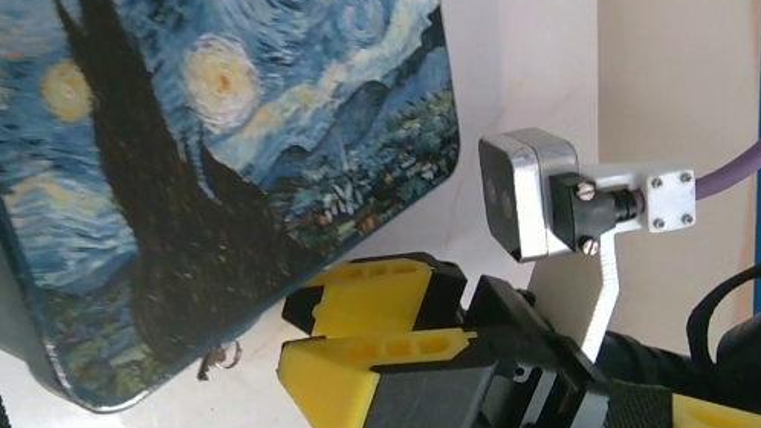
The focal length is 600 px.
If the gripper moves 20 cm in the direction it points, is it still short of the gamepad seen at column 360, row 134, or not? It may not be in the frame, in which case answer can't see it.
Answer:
can't see it
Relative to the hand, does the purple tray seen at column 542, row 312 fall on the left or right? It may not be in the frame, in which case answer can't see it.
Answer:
can't see it
